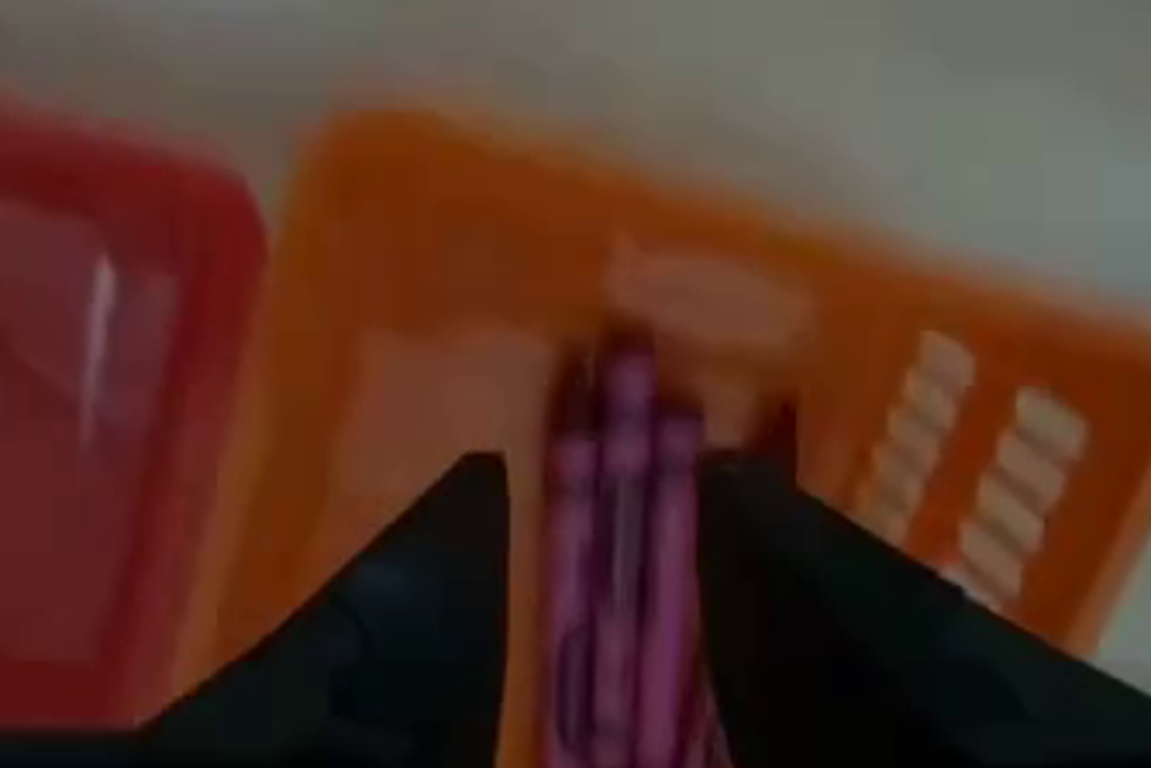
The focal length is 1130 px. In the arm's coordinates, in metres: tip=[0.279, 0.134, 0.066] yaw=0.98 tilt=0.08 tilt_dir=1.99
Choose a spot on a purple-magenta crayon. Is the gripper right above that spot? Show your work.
Purple-magenta crayon: at (573, 445)
Going straight down, the gripper lands at: (553, 279)
Gap right in the image: about 0.003 m
Gap up in the image: about -0.027 m
Image right, in the arm's axes = (cos(yaw), sin(yaw)) = (cos(0.98), sin(0.98)) = (0.557, 0.830)
Image up, in the arm's axes = (-sin(yaw), cos(yaw)) = (-0.830, 0.557)
Move = gap right * image right + gap up * image up = 0.003 * (0.557, 0.830) + (-0.027) * (-0.830, 0.557) = (0.024, -0.013) m
Goal = tip + move = (0.279, 0.134) + (0.024, -0.013) = (0.303, 0.121) m
Length of the move = sqrt(0.024^2 + (-0.013)^2) = 0.027 m
Lined up (within 0.02 m)? 0.027 >= 0.02, so no
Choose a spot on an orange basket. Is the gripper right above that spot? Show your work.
Orange basket: at (1001, 414)
Going straight down, the gripper lands at: (553, 279)
Gap right in the image: about 0.064 m
Gap up in the image: about -0.014 m
Image right, in the arm's axes = (cos(yaw), sin(yaw)) = (cos(0.98), sin(0.98)) = (0.557, 0.830)
Image up, in the arm's axes = (-sin(yaw), cos(yaw)) = (-0.830, 0.557)
Move = gap right * image right + gap up * image up = 0.064 * (0.557, 0.830) + (-0.014) * (-0.830, 0.557) = (0.047, 0.045) m
Goal = tip + move = (0.279, 0.134) + (0.047, 0.045) = (0.326, 0.179) m
Length of the move = sqrt(0.047^2 + 0.045^2) = 0.065 m
Lined up (within 0.02 m)? 0.065 >= 0.02, so no
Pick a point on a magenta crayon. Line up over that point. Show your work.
Magenta crayon: at (673, 514)
Going straight down, the gripper lands at: (553, 279)
Gap right in the image: about 0.020 m
Gap up in the image: about -0.038 m
Image right, in the arm's axes = (cos(yaw), sin(yaw)) = (cos(0.98), sin(0.98)) = (0.557, 0.830)
Image up, in the arm's axes = (-sin(yaw), cos(yaw)) = (-0.830, 0.557)
Move = gap right * image right + gap up * image up = 0.020 * (0.557, 0.830) + (-0.038) * (-0.830, 0.557) = (0.043, -0.005) m
Goal = tip + move = (0.279, 0.134) + (0.043, -0.005) = (0.322, 0.129) m
Length of the move = sqrt(0.043^2 + (-0.005)^2) = 0.043 m
Lined up before moving (within 0.02 m)? 0.043 >= 0.02, so no
